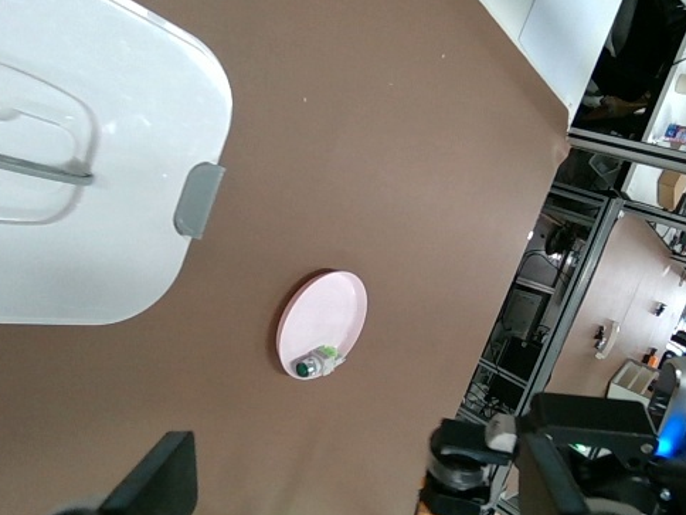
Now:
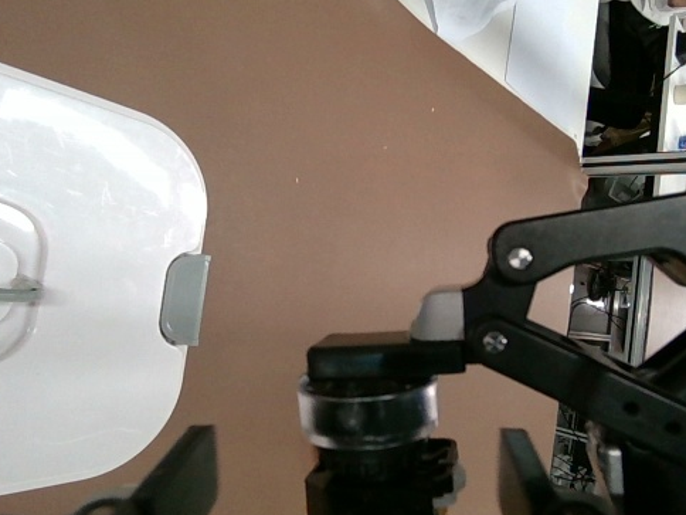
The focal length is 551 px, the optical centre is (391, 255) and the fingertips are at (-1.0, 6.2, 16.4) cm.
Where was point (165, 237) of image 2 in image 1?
[192, 146]
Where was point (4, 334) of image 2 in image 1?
[56, 202]
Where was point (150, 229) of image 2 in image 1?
[182, 137]
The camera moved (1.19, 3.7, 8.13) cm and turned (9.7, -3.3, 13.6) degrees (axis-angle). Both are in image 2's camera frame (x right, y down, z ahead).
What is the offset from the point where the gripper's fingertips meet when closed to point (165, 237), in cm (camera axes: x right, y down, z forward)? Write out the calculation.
Same point in image 1: (192, 146)
Lens distortion: small
Without the rotation = (192, 146) rotated by (-9.7, 3.3, -13.6) degrees = (221, 285)
Disparity in x = 221 - 165 = 56 px
Pixels from centre = 221 - 391 = -170 px
Depth = (focal length * move right - pixels from centre * move ahead) / disparity = (551 * 1.19 - (-170) * 8.13) / 56 = (655.69 - (-1382.1)) / 56 = 2037.79 / 56 = 36.4 cm
Right of the camera = (x - centre x) * depth / focal length = (165 - 391) * 36.4 / 551 = -14.9 cm
Down from the camera = (y - centre y) * depth / focal length = (237 - 255) * 36.4 / 551 = -1.2 cm
From the fingertips = (right, down, depth) - fingertips = (-14.9, -1.2, 36.4) - (-1.0, 6.2, 16.4) = (-13.9, -7.4, 20.0) cm
Would the fingertips close on that exact spot? no
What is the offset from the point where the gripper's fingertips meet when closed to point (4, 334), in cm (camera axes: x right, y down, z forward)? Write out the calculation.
Same point in image 1: (56, 202)
Lens distortion: small
Without the rotation = (56, 202) rotated by (-9.7, 3.3, -13.6) degrees = (103, 370)
Disparity in x = 103 - 4 = 99 px
Pixels from centre = 103 - 391 = -288 px
Depth = (focal length * move right - pixels from centre * move ahead) / disparity = (551 * 1.19 - (-288) * 8.13) / 99 = (655.69 - (-2341.44)) / 99 = 2997.13 / 99 = 30.3 cm
Right of the camera ≈ -21.5 cm
Down from the camera ≈ 4.4 cm
From the fingertips = (right, down, depth) - fingertips = (-21.5, 4.4, 30.3) - (-1.0, 6.2, 16.4) = (-20.5, -1.8, 13.9) cm
Would the fingertips close on that exact spot? no
